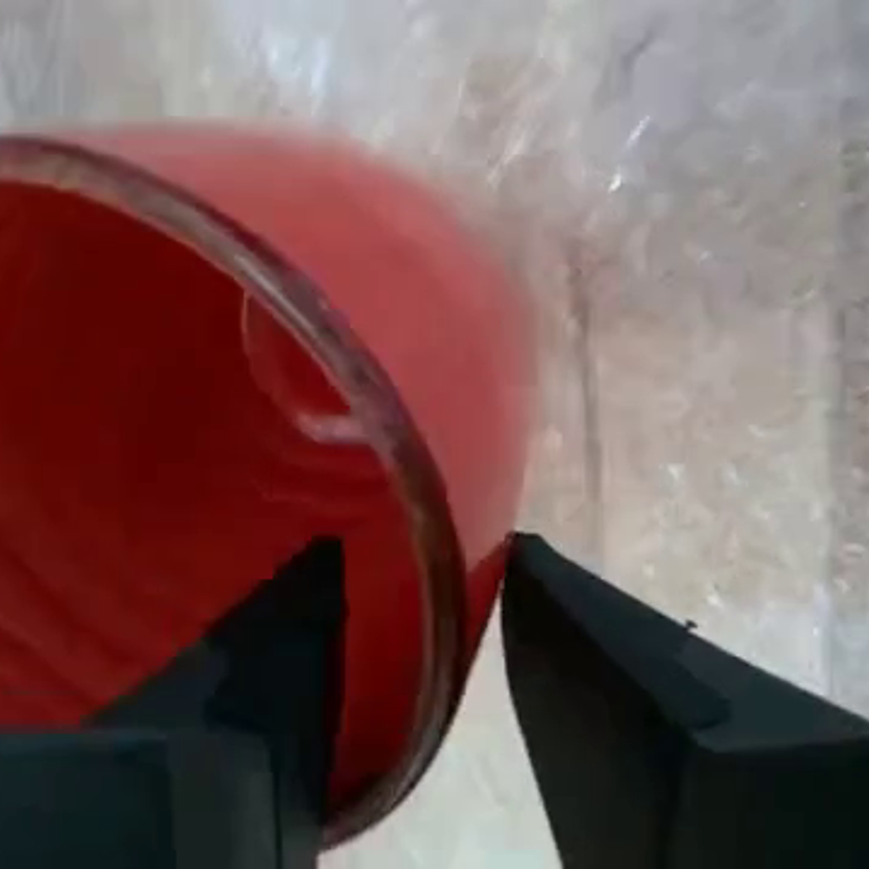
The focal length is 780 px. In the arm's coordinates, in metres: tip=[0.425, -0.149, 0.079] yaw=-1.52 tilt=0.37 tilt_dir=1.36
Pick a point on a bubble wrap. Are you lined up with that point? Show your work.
Bubble wrap: at (788, 191)
Where the gripper would land: (516, 453)
Gap right in the image ≈ 0.047 m
Gap up in the image ≈ 0.055 m
Image right, in the arm's axes = (cos(yaw), sin(yaw)) = (cos(-1.52), sin(-1.52)) = (0.051, -0.999)
Image up, in the arm's axes = (-sin(yaw), cos(yaw)) = (0.999, 0.051)
Move = gap right * image right + gap up * image up = 0.047 * (0.051, -0.999) + 0.055 * (0.999, 0.051) = (0.057, -0.044) m
Target = tip + move = (0.425, -0.149) + (0.057, -0.044) = (0.482, -0.193) m
Length of the move = sqrt(0.057^2 + (-0.044)^2) = 0.072 m
Lined up (within 0.02 m)? 0.072 >= 0.02, so no
